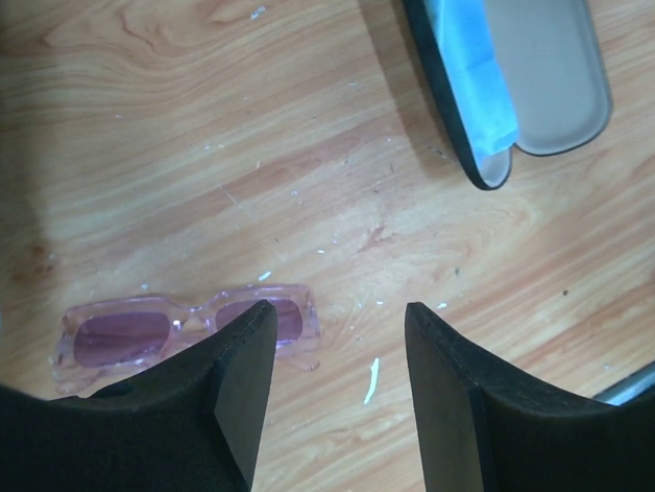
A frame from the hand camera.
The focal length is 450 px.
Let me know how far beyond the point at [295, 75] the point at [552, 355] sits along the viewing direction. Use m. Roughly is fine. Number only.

0.08

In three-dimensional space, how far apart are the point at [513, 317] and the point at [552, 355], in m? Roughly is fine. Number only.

0.05

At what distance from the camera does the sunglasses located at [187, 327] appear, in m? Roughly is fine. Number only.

0.26

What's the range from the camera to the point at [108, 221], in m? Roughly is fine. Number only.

0.26

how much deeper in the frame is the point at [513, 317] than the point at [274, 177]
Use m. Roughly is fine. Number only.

0.06

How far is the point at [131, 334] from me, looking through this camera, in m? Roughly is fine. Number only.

0.25

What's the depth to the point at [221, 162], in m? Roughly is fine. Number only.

0.26

